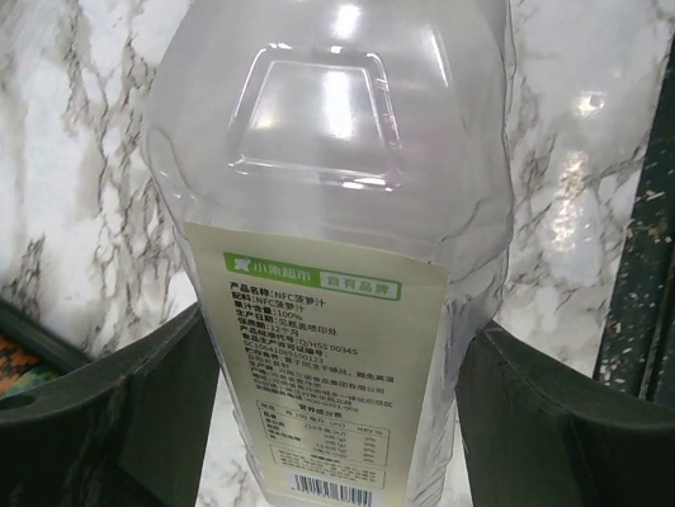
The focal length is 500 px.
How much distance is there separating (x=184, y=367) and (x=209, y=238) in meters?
0.030

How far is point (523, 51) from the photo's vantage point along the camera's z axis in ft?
1.016

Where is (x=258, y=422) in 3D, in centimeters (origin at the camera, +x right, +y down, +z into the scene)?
(-2.1, 4.6, 13.7)

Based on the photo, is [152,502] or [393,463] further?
[393,463]

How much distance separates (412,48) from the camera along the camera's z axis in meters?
0.086

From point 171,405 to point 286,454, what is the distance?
0.050m

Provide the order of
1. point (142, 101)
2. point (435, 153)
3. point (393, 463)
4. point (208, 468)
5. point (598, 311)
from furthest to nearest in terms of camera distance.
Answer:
point (142, 101)
point (208, 468)
point (598, 311)
point (393, 463)
point (435, 153)

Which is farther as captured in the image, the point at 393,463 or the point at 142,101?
the point at 142,101

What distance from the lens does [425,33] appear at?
0.283 feet

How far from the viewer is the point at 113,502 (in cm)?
8.0

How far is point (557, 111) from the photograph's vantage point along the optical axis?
0.304 m

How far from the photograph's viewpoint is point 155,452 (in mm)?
96

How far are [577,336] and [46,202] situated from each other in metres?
0.368

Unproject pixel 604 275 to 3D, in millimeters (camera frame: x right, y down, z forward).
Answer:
(162, 13, 294)

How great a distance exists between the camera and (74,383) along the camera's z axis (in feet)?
0.286

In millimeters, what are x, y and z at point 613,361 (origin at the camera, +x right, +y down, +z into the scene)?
(174, 68, 304)

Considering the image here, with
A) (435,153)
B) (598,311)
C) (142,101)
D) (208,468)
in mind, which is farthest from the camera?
(142,101)

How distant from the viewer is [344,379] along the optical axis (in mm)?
119

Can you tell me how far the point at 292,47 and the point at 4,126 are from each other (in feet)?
1.209

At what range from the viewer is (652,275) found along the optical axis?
304mm

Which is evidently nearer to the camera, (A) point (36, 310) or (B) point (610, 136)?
(B) point (610, 136)

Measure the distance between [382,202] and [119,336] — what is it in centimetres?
30.4

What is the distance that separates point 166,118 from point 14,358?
288mm
